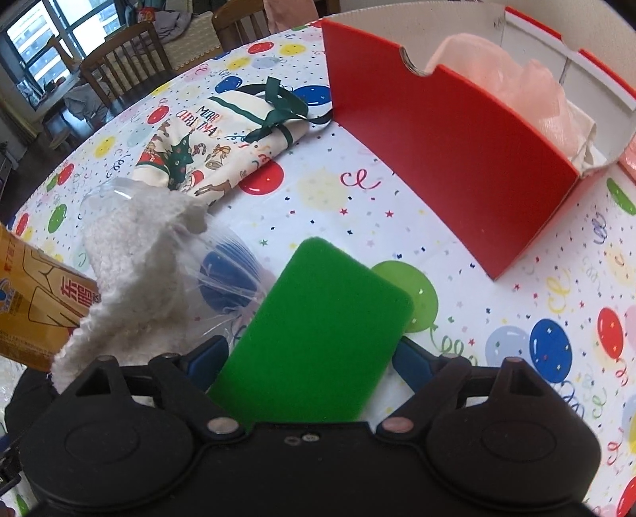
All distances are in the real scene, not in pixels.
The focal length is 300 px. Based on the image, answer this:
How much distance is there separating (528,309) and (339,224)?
0.474 ft

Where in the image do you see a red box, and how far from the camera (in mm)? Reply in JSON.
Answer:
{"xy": [456, 151], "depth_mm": 140}

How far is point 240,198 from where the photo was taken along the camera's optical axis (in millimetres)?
227

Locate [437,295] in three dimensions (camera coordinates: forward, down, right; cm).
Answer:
(17.2, 1.5, 7.8)

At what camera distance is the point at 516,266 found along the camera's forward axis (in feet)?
0.556

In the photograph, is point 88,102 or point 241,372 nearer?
point 241,372

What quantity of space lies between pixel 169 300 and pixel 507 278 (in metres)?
0.200

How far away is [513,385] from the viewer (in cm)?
7.8

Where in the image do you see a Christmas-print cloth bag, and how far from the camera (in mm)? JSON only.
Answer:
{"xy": [214, 143], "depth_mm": 231}

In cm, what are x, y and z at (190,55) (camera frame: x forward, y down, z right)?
(122.1, -119.8, -67.5)

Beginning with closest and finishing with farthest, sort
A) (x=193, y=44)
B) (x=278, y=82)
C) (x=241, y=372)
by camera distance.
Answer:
1. (x=241, y=372)
2. (x=278, y=82)
3. (x=193, y=44)

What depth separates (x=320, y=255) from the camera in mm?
143

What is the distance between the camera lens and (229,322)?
18.0 centimetres

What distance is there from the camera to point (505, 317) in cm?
15.8

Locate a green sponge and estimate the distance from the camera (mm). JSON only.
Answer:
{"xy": [318, 330], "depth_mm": 132}

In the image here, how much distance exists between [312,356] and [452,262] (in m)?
0.114

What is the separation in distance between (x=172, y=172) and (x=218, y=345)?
17.1 cm

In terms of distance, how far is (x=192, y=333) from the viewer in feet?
0.479

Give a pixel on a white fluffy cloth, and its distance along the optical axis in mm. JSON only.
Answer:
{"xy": [134, 271], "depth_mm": 95}

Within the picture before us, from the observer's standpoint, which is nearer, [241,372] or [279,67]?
[241,372]

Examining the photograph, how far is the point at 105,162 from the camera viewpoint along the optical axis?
302 millimetres
